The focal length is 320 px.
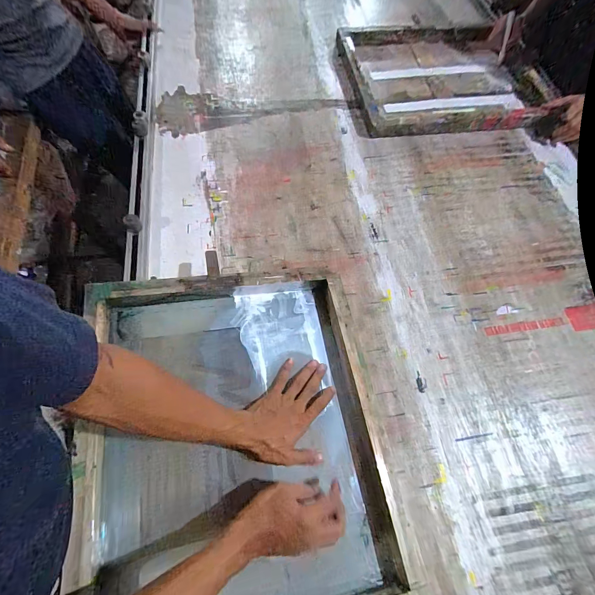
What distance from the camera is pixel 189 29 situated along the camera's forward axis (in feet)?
3.44

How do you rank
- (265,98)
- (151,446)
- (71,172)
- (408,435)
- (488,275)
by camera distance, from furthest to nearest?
(71,172), (265,98), (488,275), (408,435), (151,446)

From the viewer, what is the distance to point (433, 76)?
1006 millimetres

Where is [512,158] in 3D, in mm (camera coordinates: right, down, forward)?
(582, -376, 863)

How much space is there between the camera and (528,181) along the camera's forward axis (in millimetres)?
826

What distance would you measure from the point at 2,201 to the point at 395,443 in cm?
107.1

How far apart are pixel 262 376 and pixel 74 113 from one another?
1.04 m

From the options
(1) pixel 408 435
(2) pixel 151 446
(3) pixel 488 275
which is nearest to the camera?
(2) pixel 151 446

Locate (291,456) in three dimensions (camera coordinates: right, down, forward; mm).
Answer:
(-9, 249, 499)

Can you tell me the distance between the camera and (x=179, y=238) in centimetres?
71.0

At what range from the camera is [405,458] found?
1.793ft

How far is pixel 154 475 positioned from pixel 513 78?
138.3cm

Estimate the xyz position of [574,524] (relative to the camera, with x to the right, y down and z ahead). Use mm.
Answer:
(451, 369, 518)

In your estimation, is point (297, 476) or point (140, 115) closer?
point (297, 476)

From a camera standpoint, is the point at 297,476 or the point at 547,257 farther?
the point at 547,257

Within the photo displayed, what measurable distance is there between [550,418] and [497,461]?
13.8 cm

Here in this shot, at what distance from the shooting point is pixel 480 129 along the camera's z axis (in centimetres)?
89.0

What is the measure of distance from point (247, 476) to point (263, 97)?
96.2 centimetres

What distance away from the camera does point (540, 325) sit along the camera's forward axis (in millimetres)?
664

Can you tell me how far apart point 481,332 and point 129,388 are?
25.10 inches

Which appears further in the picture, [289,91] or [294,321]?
[289,91]

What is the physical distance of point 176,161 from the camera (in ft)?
2.66

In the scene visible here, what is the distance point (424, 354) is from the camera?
24.78 inches
